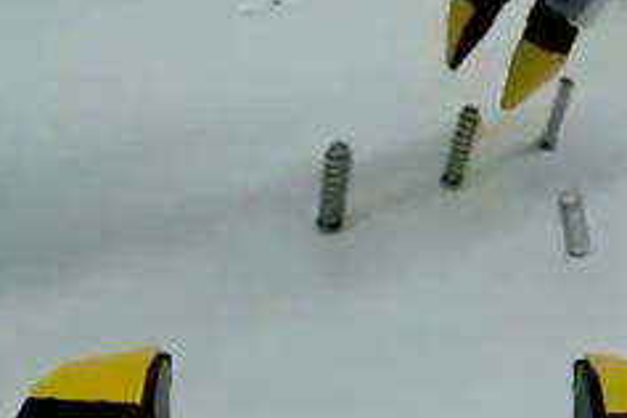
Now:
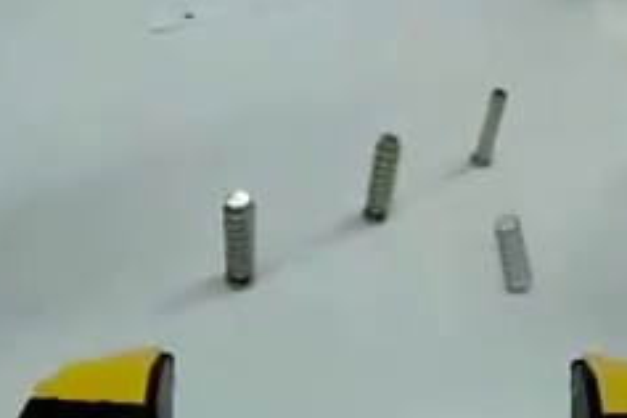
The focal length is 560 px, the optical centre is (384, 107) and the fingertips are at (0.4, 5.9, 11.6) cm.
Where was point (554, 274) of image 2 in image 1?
[612, 245]
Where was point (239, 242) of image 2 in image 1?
[335, 187]
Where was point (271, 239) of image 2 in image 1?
[359, 192]
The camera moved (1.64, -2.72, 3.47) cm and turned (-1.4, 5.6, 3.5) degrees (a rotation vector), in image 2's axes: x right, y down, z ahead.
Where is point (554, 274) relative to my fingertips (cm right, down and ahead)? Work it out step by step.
In image 1: (612, 245)
Lens distortion: noticeable, but triangulation still works here
With the camera's turn undone = (612, 245) rotated by (1.4, -5.6, -3.5) degrees = (557, 214)
Disparity in y = 214 - 274 = -60 px
Pixels from centre = 214 - 107 = 107 px
Depth = (focal length * move down - pixels from centre * move ahead) / disparity = (560 * (-2.72) - 107 * 3.47) / (-60) = (-1523.2 - 371.29) / (-60) = -1894.49 / (-60) = 31.6 cm
Right of the camera ~ 10.3 cm
Down from the camera ~ 10.0 cm
From the fingertips = (right, down, depth) - fingertips = (10.3, 10.0, 31.6) - (0.4, 5.9, 11.6) = (9.9, 4.1, 20.0) cm
Between the fingers? no
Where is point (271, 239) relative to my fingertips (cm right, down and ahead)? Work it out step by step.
In image 1: (359, 192)
Lens distortion: small
With the camera's turn undone = (359, 192) rotated by (1.4, -5.6, -3.5) degrees = (309, 182)
Disparity in y = 182 - 239 = -57 px
Pixels from centre = 182 - 107 = 75 px
Depth = (focal length * move down - pixels from centre * move ahead) / disparity = (560 * (-2.72) - 75 * 3.47) / (-57) = (-1523.2 - 260.25) / (-57) = -1783.45 / (-57) = 31.3 cm
Right of the camera ~ -6.5 cm
Down from the camera ~ 7.6 cm
From the fingertips = (right, down, depth) - fingertips = (-6.5, 7.6, 31.3) - (0.4, 5.9, 11.6) = (-6.9, 1.7, 19.7) cm
Between the fingers? no
